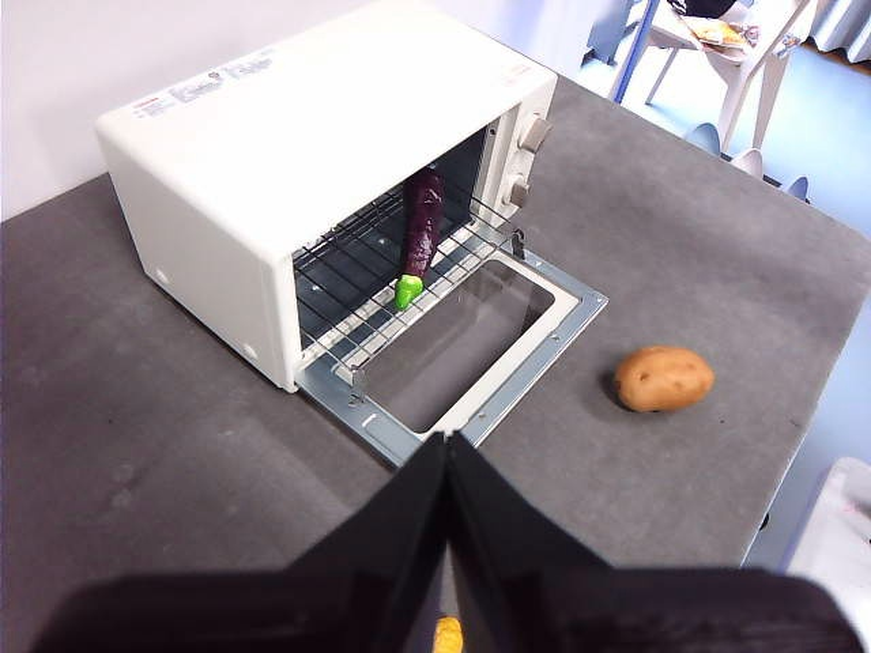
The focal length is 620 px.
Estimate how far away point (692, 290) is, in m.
0.733
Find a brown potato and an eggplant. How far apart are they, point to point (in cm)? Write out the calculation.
Brown potato: pixel (663, 377), depth: about 58.3 cm
Eggplant: pixel (419, 236), depth: about 56.8 cm
Difference across the image: about 26.4 cm
Depth difference = 58.3 - 56.8 = 1.5 cm
Total distance = sqrt(difference across the image^2 + depth difference^2) = sqrt(26.4^2 + 1.5^2) = 26.4 cm
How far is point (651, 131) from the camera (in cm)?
92.7
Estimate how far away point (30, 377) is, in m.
0.558
